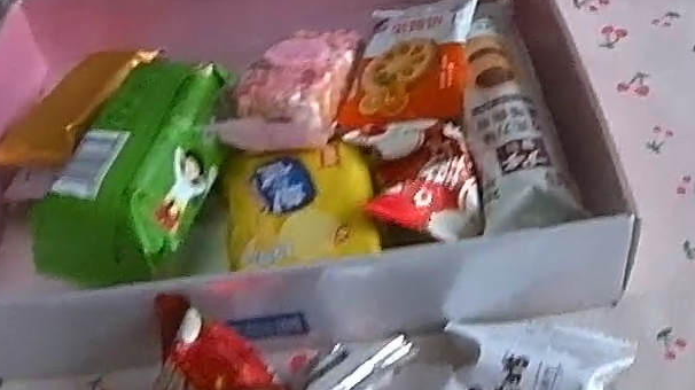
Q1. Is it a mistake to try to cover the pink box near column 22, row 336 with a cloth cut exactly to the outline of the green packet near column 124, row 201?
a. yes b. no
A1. a

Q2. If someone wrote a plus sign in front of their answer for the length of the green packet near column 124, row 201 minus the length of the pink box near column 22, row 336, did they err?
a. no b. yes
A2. b

